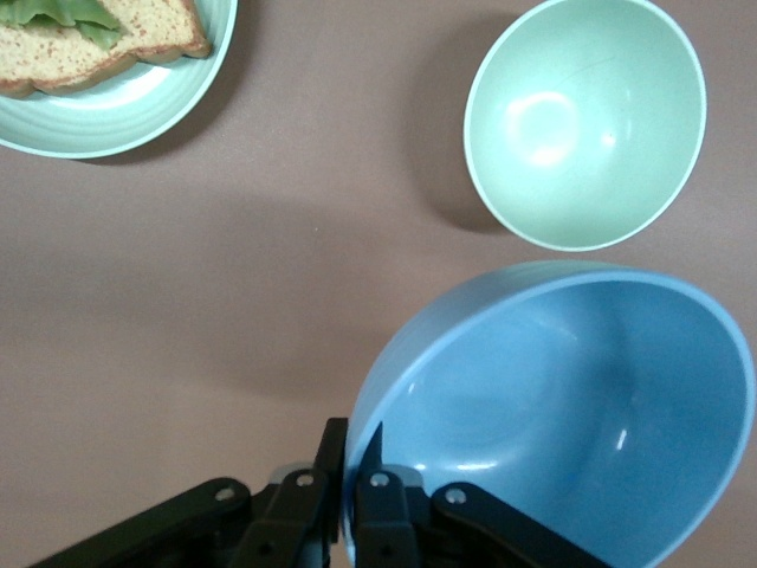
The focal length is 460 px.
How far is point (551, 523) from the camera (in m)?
0.18
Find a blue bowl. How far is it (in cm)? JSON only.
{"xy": [569, 414], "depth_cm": 18.5}
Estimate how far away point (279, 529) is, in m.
0.09
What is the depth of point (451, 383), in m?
0.18
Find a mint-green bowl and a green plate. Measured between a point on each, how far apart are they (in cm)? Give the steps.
Mint-green bowl: pixel (586, 117), depth ≈ 29.1 cm
Green plate: pixel (143, 101), depth ≈ 27.2 cm
Gap across the image ≈ 27.3 cm
Depth gap = 29.1 - 27.2 = 1.9 cm
Straight-line distance = sqrt(gap across the image^2 + depth gap^2) = sqrt(27.3^2 + 1.9^2) = 27.4 cm
